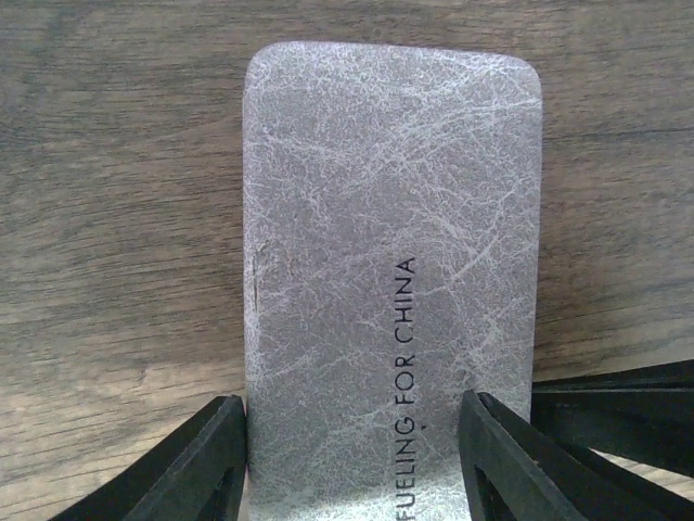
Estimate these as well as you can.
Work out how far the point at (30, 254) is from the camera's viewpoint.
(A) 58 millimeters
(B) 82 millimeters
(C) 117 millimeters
(C) 117 millimeters
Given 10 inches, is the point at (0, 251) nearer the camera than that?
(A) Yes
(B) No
(A) Yes
